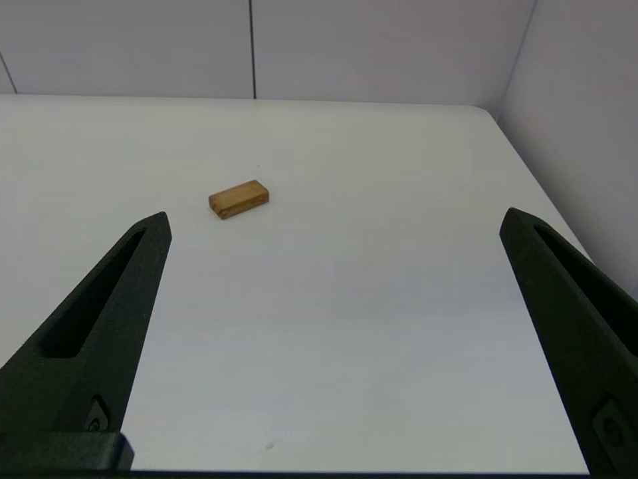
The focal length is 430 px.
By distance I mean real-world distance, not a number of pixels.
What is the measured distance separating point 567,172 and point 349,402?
440mm

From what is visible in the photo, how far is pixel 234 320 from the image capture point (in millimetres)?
380

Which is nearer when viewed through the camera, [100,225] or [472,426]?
[472,426]

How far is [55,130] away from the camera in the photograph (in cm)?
58.8

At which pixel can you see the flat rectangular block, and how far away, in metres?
[238,199], 0.482 metres

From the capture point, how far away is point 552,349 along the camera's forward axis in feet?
0.346

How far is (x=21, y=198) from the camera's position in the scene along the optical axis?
1.537 feet

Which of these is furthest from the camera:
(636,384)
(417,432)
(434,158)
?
(434,158)

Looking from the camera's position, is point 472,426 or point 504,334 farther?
point 504,334

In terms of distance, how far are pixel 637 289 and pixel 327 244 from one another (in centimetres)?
33.2

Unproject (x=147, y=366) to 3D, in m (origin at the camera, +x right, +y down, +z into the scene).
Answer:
(-0.142, 0.106, 0.336)

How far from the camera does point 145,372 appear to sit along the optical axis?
1.090 ft

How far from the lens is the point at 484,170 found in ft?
2.009

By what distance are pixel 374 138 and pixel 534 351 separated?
1.225ft

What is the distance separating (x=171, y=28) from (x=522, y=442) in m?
0.668

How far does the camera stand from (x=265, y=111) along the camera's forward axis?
0.679 m

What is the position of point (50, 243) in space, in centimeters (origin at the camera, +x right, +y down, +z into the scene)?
(-28.9, 0.3, 42.1)

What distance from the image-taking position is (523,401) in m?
0.356
